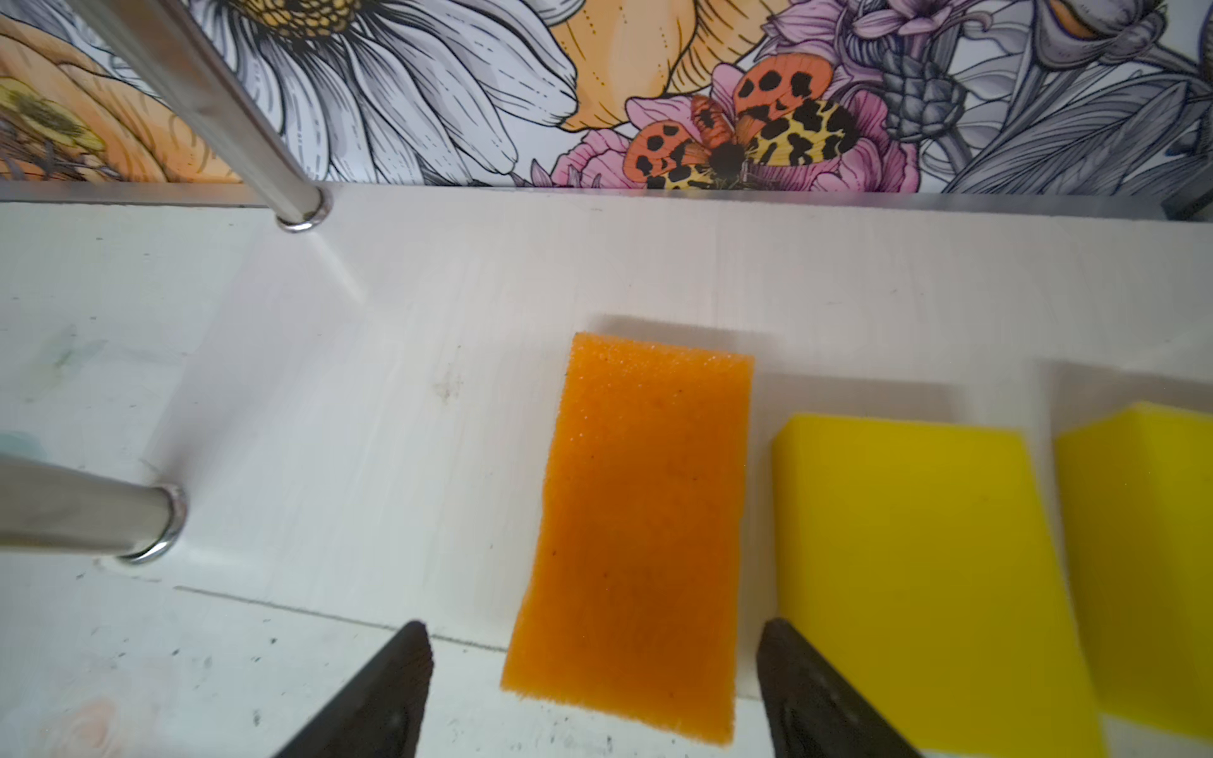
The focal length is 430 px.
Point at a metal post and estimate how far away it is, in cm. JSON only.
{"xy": [149, 30], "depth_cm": 15.4}
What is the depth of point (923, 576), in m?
0.126
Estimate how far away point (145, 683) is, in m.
0.215
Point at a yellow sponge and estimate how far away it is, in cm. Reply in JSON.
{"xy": [920, 575], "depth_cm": 12.7}
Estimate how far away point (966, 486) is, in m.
0.134
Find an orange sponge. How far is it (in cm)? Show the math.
Location: (625, 630)
Opposite edges: (543, 510), (739, 551)
Size in the image = sqrt((739 - 543)^2 + (551 - 510)^2) = 200 px
Physical size: about 6.6 cm
Depth = focal length * physical size / size in the image = 430 * 6.6 / 200 = 14.2 cm
